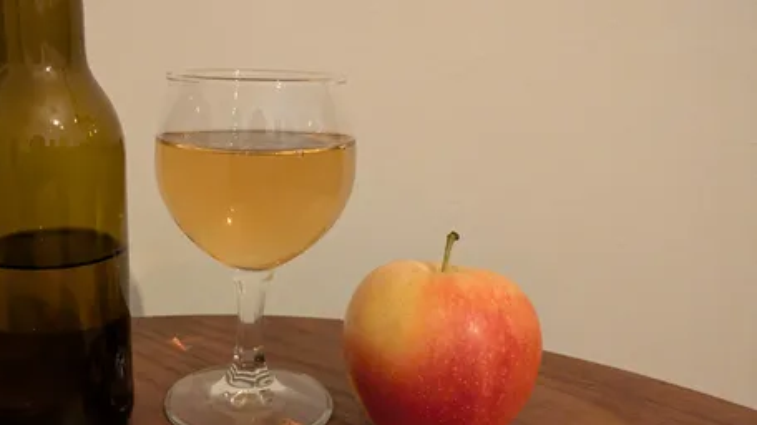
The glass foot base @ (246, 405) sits 486 millimeters from the camera.
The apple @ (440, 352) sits 435 millimeters from the camera.
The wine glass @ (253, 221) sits 457 millimeters from the camera.
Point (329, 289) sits 721 millimeters from the camera.
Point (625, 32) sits 659 millimeters from the camera.
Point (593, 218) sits 704 millimeters from the camera.
